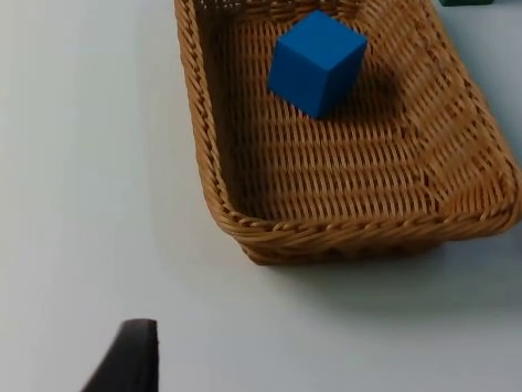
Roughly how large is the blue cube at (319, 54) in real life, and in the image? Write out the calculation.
Physical size ≈ 7.3 cm
Opposite edges: (290, 104), (339, 21)
Size in the image = √((339 − 290)² + (104 − 21)²) = 96 px
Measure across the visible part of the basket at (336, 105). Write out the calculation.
Physical size ≈ 20.1 cm
Opposite edges: (192, 115), (470, 80)
Size in the image = √((470 − 192)² + (115 − 80)²) = 280 px
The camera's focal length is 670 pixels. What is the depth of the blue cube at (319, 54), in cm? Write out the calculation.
Depth = focal length × physical size / size in the image = 670 × 7.3 / 96 = 50.9 cm
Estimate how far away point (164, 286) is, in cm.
45.1
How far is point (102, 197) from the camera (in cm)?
49.6
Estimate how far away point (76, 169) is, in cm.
51.2
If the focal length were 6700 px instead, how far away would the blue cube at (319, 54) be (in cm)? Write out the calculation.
Depth = focal length × physical size / size in the image = 6700 × 7.3 / 96 = 509.5 cm
